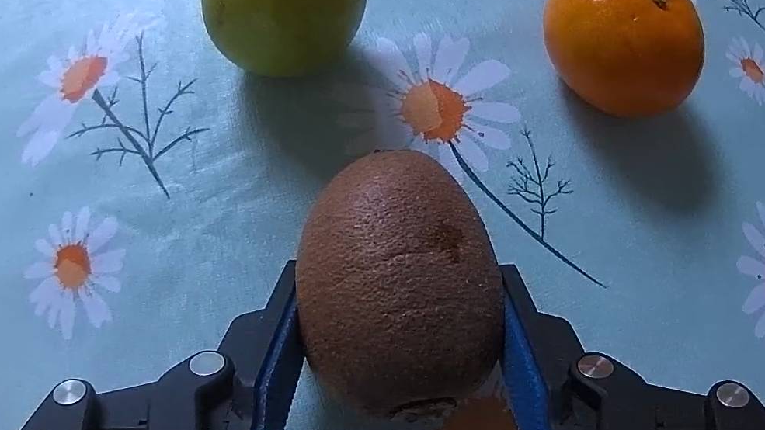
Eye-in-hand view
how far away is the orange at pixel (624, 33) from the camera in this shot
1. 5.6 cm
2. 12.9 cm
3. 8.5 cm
2
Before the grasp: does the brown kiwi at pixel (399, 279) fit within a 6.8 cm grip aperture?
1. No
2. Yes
2
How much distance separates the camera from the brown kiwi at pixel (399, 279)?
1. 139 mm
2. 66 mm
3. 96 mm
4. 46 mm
3
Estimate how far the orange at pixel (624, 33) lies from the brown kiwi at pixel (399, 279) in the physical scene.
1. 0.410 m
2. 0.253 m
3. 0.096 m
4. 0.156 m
3
